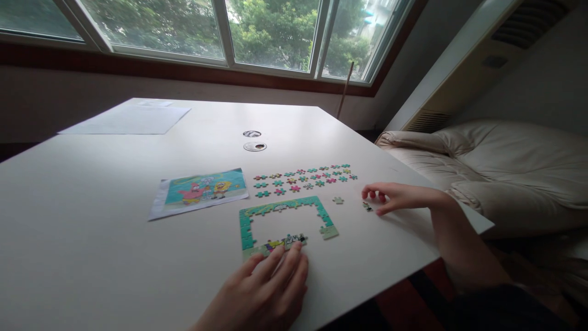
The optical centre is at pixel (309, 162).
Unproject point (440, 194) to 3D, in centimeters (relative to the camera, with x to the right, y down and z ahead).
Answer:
(20.9, 6.8, 22.5)

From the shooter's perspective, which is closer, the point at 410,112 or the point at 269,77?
the point at 269,77

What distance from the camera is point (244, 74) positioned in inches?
47.33

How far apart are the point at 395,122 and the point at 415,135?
17.01 inches

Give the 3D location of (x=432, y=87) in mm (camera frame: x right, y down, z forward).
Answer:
(1148, -924, 1313)

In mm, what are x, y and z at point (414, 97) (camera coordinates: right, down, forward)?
(1081, -889, 1452)

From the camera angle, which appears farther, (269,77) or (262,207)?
(269,77)

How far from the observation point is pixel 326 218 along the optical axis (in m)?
0.266

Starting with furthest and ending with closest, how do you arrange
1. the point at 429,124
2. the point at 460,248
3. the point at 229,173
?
1. the point at 429,124
2. the point at 229,173
3. the point at 460,248

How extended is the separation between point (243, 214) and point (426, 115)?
202.8 cm

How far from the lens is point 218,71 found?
1149 millimetres

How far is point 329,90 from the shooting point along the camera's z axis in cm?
147.6

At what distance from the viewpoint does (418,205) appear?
0.758ft

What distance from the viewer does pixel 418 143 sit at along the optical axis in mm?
1385

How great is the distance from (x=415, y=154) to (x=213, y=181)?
1.602 metres

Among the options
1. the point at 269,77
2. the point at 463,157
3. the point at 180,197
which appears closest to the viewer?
the point at 180,197

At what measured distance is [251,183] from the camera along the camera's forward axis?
0.314m

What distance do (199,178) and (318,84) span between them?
5.139 feet

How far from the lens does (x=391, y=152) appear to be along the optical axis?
135.7 centimetres

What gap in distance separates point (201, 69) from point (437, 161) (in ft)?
7.472

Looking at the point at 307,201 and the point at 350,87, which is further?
the point at 350,87

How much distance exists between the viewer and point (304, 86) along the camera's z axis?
136.7 cm

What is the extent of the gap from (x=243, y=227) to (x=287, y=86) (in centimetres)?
157.7
